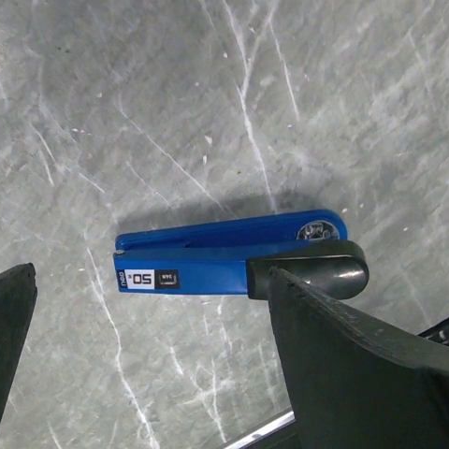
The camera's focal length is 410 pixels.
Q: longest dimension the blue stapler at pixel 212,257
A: approx. 14.4 cm
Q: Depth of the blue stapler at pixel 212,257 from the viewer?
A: approx. 23.2 cm
